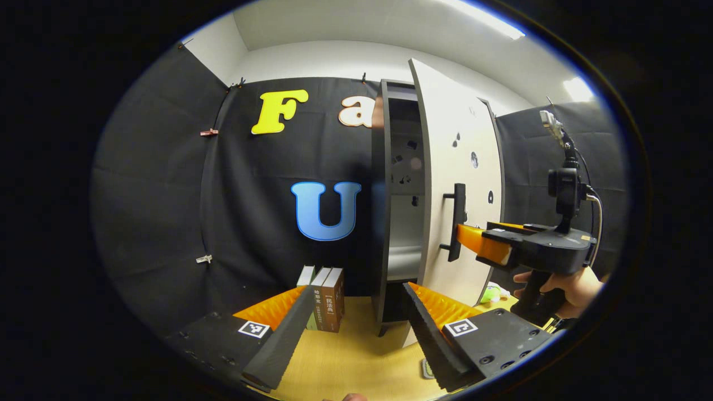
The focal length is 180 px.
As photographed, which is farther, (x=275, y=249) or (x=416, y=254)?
(x=275, y=249)

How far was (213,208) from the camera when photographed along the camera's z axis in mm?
657

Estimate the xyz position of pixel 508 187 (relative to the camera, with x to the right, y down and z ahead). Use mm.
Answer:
(969, -104, 844)

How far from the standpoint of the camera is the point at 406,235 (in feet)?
2.426

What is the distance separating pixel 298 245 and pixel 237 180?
1.503ft

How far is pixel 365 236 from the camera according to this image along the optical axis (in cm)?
83.9

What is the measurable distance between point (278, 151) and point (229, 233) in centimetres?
50.7

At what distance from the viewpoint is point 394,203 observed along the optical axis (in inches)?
29.00

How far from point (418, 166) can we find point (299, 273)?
31.46 inches

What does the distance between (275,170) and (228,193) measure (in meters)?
0.271

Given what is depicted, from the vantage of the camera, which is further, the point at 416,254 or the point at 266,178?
the point at 266,178

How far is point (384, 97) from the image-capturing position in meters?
0.421

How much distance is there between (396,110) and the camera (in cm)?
58.5

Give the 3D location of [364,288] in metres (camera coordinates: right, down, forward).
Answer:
(0.043, 0.521, 0.838)

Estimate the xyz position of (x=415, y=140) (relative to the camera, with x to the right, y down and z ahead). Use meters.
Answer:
(0.268, -0.307, 0.741)

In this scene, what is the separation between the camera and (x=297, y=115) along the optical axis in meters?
0.779

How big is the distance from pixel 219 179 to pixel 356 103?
0.821 metres

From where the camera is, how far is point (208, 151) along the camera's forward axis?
62.1 centimetres

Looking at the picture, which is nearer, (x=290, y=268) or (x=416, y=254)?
(x=416, y=254)

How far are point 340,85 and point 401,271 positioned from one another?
1055 mm

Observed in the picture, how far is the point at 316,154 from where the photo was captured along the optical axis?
31.75 inches
